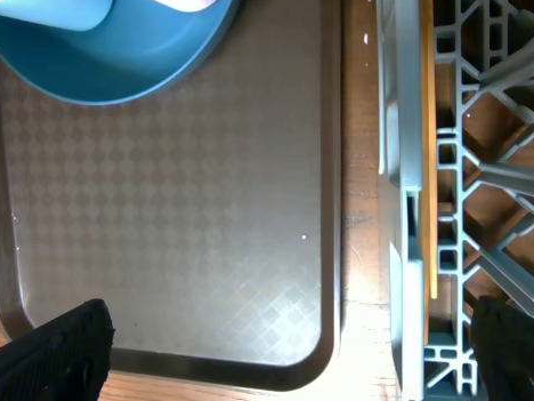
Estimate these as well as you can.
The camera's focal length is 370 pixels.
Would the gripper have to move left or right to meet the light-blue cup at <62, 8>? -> left
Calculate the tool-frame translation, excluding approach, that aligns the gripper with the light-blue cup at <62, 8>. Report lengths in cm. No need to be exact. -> left: 15, then up: 8
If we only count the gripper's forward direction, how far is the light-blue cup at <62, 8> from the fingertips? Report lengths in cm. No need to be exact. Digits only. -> 19
